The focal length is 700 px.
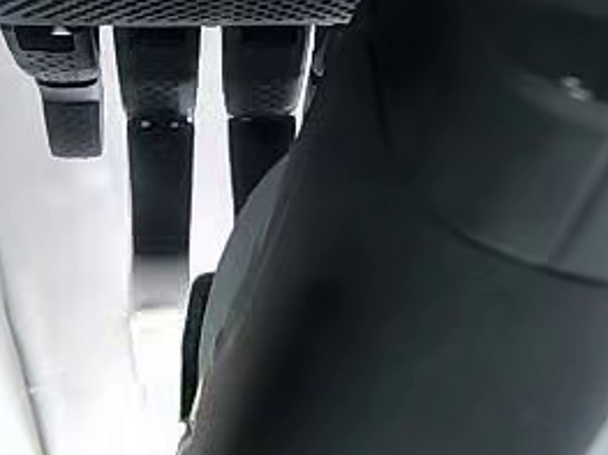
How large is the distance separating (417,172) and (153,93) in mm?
103

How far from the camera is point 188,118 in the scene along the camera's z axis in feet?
0.53

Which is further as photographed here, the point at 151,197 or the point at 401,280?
the point at 151,197

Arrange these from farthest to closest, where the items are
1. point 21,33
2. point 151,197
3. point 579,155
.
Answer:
point 151,197
point 21,33
point 579,155

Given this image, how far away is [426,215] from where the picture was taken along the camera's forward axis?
6.3cm

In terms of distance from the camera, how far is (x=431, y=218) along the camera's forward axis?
0.208 ft

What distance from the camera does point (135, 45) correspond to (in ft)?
0.46

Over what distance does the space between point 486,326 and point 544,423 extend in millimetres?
12

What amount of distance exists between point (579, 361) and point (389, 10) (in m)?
0.04

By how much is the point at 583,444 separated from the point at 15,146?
712 mm

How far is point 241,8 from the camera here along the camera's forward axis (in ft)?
0.33

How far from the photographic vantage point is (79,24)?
11.1 cm

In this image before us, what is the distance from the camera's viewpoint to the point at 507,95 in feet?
0.18

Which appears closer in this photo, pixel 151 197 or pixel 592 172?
pixel 592 172

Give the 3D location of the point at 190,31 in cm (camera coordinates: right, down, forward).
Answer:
(-2.3, -4.0, 13.7)

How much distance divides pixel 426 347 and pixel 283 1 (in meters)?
0.05

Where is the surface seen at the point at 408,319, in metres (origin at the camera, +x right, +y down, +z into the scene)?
(0.009, 0.008, 0.068)

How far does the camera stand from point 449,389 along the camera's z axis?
71 millimetres

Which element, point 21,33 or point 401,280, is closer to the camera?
point 401,280

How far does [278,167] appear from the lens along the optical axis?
12.6cm

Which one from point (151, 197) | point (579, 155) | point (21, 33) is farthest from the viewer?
point (151, 197)

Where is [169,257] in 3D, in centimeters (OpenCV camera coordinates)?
(-3.4, 0.7, 17.3)
